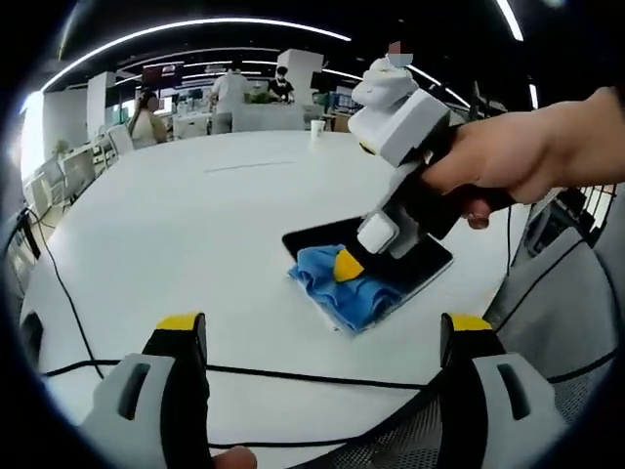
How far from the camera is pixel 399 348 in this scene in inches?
7.05

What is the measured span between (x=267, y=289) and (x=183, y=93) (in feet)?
16.299

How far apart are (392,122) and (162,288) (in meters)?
0.297

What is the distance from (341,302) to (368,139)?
0.147 metres

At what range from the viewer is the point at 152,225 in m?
0.300

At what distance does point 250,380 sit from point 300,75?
17.057 feet

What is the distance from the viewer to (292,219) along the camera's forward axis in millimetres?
363

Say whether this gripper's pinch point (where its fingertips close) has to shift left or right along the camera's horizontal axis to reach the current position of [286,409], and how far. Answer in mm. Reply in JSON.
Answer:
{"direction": "left", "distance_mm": 25}

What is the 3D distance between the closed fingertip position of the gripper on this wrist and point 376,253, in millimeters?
76

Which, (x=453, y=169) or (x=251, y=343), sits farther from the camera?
(x=251, y=343)

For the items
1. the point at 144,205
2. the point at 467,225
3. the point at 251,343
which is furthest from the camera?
the point at 467,225

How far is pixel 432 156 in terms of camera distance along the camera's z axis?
129 mm

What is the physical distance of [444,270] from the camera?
28.9 cm

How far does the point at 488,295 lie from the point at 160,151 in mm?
1421

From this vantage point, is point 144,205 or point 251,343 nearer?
point 251,343

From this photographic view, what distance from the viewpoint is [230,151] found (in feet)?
2.474

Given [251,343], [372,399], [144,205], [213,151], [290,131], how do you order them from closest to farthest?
[372,399] < [251,343] < [144,205] < [213,151] < [290,131]

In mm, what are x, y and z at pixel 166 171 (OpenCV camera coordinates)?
(-543, -223, 555)

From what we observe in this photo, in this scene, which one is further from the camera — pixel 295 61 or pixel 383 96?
pixel 295 61

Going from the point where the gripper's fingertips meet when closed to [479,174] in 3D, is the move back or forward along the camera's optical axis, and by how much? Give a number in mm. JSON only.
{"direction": "back", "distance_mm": 23}

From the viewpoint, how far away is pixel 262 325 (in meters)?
0.189

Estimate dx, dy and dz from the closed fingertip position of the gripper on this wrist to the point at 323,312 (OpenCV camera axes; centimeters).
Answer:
(0.6, 3.3, 8.8)

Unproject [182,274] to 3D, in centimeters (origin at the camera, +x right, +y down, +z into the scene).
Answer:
(-18.2, 5.2, 22.5)

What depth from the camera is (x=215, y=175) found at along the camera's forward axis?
0.529 meters

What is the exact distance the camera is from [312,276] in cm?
20.4

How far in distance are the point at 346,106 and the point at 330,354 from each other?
5205 mm

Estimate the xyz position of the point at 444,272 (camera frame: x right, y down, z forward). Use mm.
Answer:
(199, 59, 285)
